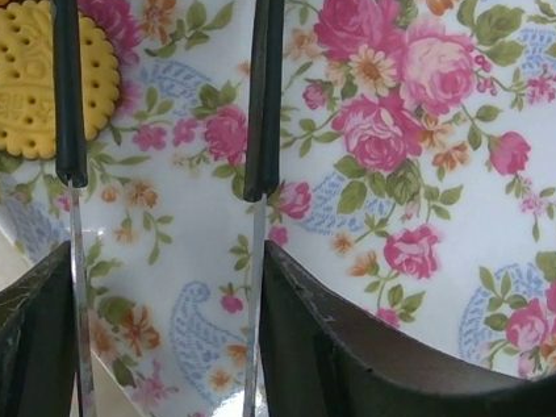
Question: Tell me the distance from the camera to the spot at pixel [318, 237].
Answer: approximately 190 mm

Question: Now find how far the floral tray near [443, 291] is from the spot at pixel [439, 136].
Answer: approximately 52 mm

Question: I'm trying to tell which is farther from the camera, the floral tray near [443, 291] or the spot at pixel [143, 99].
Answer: the floral tray near [443, 291]

